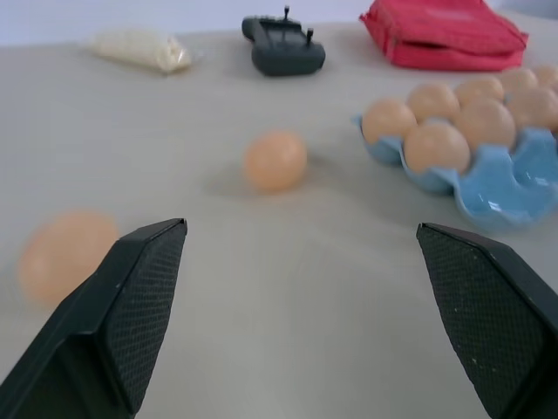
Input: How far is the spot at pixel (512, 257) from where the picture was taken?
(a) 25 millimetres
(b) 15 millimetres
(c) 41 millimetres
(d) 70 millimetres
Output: d
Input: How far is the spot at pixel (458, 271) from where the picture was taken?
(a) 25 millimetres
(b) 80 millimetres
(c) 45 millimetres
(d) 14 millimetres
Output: b
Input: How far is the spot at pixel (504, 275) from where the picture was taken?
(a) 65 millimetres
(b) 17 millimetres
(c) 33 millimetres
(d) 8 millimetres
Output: a
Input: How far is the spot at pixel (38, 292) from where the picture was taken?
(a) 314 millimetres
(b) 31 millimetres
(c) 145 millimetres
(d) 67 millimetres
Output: c
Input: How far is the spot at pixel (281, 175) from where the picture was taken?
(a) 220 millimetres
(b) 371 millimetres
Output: a
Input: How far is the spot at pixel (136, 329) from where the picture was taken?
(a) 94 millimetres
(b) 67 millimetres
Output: b
